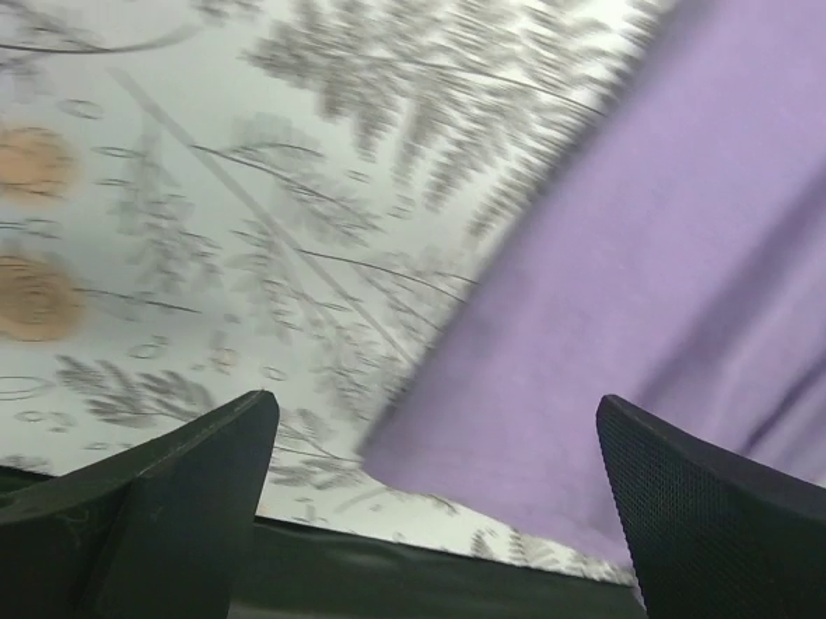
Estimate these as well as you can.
How far back from the lens is the lavender cloth at pixel (702, 273)? Answer in centimeters.
20.8
can u tell if the lavender cloth at pixel (702, 273) is left or right of gripper
right
